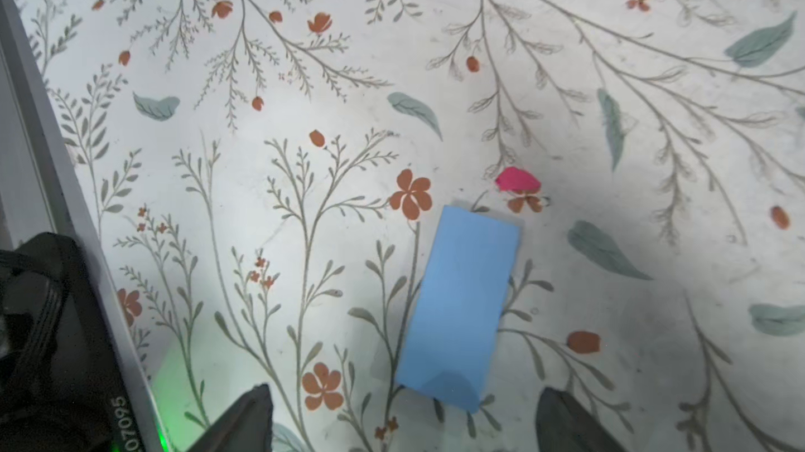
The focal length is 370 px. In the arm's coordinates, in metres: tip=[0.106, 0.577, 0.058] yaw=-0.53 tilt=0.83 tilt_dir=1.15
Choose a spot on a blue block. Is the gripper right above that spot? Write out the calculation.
Blue block: at (449, 341)
Where the gripper would land: (422, 397)
Gap right in the picture ~ 0.010 m
Gap up in the picture ~ 0.016 m
Picture right, in the arm's axes = (cos(yaw), sin(yaw)) = (cos(-0.53), sin(-0.53)) = (0.863, -0.506)
Picture up, in the arm's axes = (-sin(yaw), cos(yaw)) = (0.506, 0.863)
Move = gap right * picture right + gap up * picture up = 0.010 * (0.863, -0.506) + 0.016 * (0.506, 0.863) = (0.017, 0.009) m
New position = tip + move = (0.106, 0.577) + (0.017, 0.009) = (0.123, 0.586) m
Length of the move = sqrt(0.017**2 + 0.009**2) = 0.019 m
Lined up (within 0.02 m)? 0.019 < 0.02, so yes
